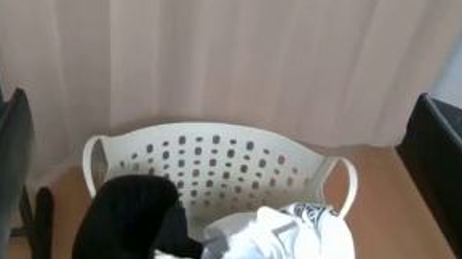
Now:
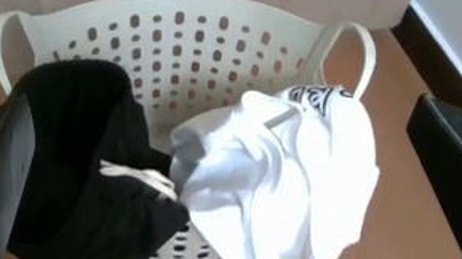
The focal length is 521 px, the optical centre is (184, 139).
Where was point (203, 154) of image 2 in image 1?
[227, 249]
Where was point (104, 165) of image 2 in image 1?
[157, 253]
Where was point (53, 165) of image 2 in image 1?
[121, 251]
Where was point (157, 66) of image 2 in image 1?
[196, 173]
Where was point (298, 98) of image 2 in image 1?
[299, 212]
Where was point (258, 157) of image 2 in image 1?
[267, 255]
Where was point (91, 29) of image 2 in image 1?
[149, 145]
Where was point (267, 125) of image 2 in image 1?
[274, 232]
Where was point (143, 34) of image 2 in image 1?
[187, 149]
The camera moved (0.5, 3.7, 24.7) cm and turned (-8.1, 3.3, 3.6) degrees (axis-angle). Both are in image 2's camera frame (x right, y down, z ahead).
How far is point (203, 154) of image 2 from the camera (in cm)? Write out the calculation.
Same point in image 1: (227, 249)
Lens distortion: small
With the camera's turn undone = (227, 249) rotated by (8.1, -3.3, -3.6) degrees = (201, 172)
Parallax in y = 172 - 154 = 18 px
Pixels from centre = 172 - 139 = 33 px
Depth = (focal length * move down - pixels from centre * move ahead) / parallax = (521 * 3.7 - 33 * 24.7) / 18 = (1927.7 - 815.1) / 18 = 1112.6 / 18 = 61.8 cm
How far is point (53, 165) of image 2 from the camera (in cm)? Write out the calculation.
Same point in image 1: (121, 251)
Lens distortion: small
With the camera's turn undone = (121, 251) rotated by (8.1, -3.3, -3.6) degrees = (97, 181)
Parallax in x = 97 - 53 = 44 px
Pixels from centre = 97 - 184 = -87 px
Depth = (focal length * move right - pixels from centre * move ahead) / parallax = (521 * 0.5 - (-87) * 24.7) / 44 = (260.5 - (-2148.9)) / 44 = 2409.4 / 44 = 54.8 cm
